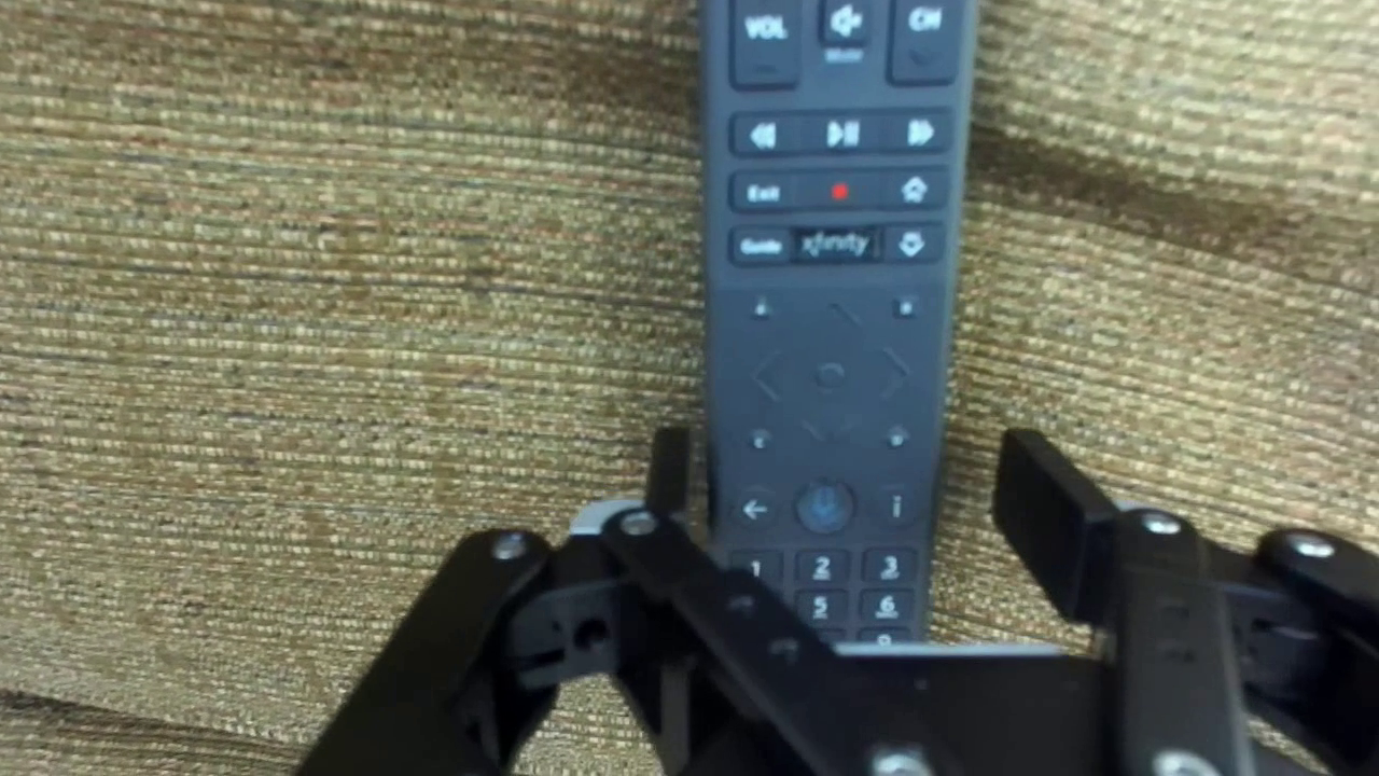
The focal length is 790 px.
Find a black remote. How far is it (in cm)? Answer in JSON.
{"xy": [835, 109], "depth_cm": 12.3}
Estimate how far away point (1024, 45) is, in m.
0.139
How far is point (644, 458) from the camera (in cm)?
17.2
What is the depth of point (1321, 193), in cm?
14.3
